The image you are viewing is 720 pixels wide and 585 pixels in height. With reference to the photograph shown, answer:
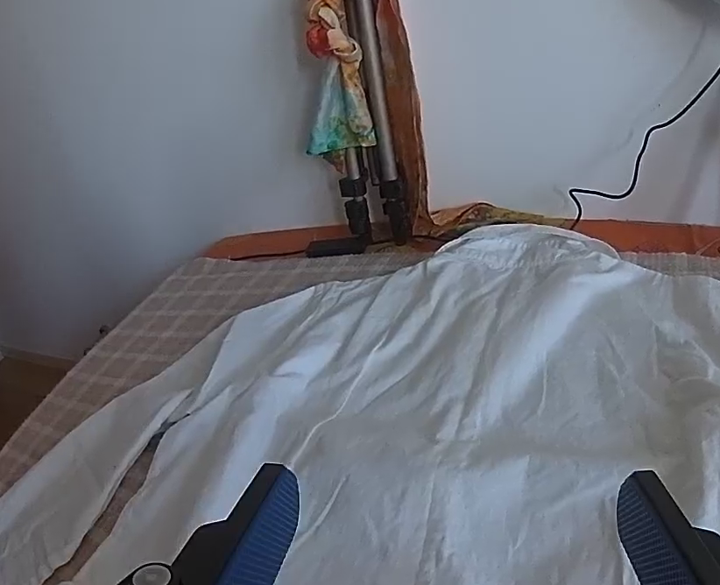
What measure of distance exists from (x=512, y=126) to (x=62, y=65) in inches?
27.94

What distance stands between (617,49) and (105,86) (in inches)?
27.30

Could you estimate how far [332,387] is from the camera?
382 mm

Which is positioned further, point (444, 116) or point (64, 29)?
point (64, 29)

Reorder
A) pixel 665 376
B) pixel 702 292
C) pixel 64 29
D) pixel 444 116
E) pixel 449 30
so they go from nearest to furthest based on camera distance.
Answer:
pixel 665 376 → pixel 702 292 → pixel 449 30 → pixel 444 116 → pixel 64 29

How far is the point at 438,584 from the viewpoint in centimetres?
23.1

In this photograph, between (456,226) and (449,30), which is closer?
(449,30)

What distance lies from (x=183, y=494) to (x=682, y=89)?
1.776 ft

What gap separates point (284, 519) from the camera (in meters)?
0.10

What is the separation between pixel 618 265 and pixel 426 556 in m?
0.30

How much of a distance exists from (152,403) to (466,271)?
0.29 meters

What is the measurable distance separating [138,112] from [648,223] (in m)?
0.69

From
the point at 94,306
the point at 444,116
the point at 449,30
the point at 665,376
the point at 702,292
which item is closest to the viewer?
the point at 665,376

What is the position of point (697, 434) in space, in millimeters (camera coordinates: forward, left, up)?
(246, -183, -78)

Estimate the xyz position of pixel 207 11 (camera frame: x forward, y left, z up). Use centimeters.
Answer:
(58.3, 20.0, 34.3)

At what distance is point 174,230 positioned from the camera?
81.4cm

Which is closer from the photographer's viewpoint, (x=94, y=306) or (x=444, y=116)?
(x=444, y=116)

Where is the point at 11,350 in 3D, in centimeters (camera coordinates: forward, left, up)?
(144.8, 111.8, -15.8)

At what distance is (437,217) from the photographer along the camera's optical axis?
0.58 m

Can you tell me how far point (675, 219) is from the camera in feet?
1.61

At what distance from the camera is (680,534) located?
71mm

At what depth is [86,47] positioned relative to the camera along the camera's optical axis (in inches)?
27.15

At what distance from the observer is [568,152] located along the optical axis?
1.662 feet
